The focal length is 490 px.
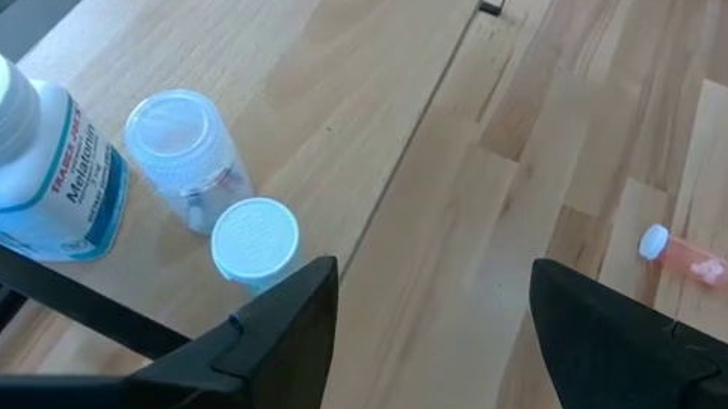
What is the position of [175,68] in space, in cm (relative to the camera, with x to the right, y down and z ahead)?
(-9.5, -6.9, 25.4)

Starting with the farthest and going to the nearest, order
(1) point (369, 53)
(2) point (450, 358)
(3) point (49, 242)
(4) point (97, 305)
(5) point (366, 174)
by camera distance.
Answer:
(2) point (450, 358) → (1) point (369, 53) → (5) point (366, 174) → (3) point (49, 242) → (4) point (97, 305)

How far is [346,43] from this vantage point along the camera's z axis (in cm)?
26.1

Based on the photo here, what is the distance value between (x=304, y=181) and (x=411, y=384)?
0.175 m

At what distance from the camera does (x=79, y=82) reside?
250mm

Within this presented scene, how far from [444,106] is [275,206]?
0.298 m

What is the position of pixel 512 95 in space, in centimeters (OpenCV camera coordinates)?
(13.4, -9.7, 42.8)

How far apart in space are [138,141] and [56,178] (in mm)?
32

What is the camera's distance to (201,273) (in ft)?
0.684

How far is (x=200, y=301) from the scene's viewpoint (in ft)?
0.669

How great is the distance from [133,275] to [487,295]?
0.237 metres

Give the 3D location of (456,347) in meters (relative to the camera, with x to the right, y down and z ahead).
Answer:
(0.065, 0.100, 0.337)

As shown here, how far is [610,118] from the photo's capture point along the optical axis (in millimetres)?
419

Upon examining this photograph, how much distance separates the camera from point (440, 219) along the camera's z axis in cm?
37.7

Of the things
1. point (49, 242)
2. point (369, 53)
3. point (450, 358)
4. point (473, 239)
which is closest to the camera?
point (49, 242)

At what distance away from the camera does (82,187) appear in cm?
18.6

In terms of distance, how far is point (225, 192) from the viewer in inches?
7.55

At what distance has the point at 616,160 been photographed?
400mm

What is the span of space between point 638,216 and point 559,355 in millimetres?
344

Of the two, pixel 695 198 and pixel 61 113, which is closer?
pixel 61 113

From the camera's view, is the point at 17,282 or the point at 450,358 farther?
the point at 450,358

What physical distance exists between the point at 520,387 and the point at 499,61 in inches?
11.21

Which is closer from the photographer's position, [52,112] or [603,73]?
[52,112]
